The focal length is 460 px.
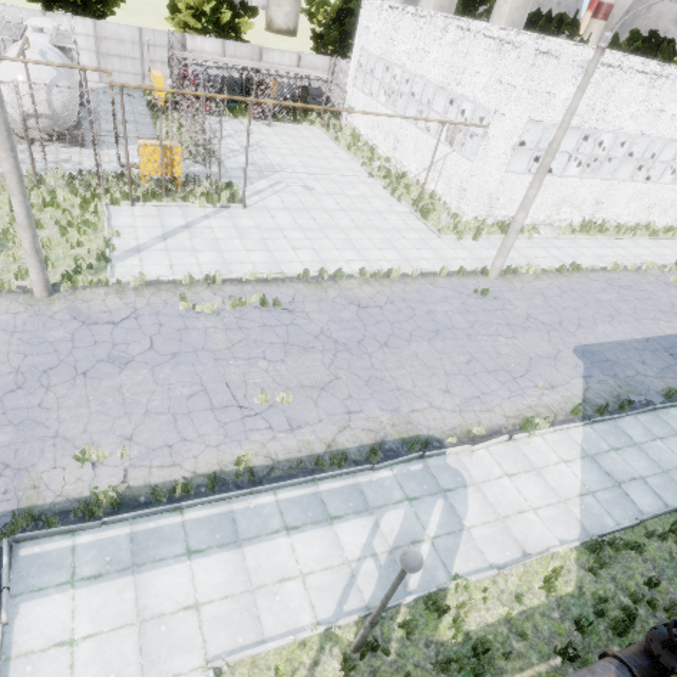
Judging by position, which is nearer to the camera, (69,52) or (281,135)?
(69,52)

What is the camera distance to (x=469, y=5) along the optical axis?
41587 mm

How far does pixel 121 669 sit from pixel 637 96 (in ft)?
103

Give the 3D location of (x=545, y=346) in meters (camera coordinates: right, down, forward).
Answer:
(7.59, 0.37, 17.29)

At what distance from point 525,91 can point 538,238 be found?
7382 millimetres

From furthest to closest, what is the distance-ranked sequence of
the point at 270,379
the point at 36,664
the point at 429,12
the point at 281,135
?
the point at 429,12 → the point at 281,135 → the point at 270,379 → the point at 36,664

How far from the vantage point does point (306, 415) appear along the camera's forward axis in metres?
12.1

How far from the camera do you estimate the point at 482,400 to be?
46.1ft

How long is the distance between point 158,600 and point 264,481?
3203mm

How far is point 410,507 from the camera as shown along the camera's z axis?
10.4 m

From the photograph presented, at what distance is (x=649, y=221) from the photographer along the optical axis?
3178cm

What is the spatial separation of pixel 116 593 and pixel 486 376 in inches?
469

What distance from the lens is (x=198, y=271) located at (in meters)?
16.6

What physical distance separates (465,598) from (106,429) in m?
8.61

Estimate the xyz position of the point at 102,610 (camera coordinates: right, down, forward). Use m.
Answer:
(-4.08, 4.71, 7.42)

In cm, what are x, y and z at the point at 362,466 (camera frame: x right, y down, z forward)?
(55, 313, 1090)

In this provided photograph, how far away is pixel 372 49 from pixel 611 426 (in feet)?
98.9

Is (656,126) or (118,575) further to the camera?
(656,126)

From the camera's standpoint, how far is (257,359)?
13454 millimetres

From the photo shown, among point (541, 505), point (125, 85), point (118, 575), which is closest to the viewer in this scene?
point (118, 575)

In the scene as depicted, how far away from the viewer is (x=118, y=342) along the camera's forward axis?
42.1ft

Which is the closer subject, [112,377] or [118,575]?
[118,575]

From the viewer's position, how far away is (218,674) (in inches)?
277
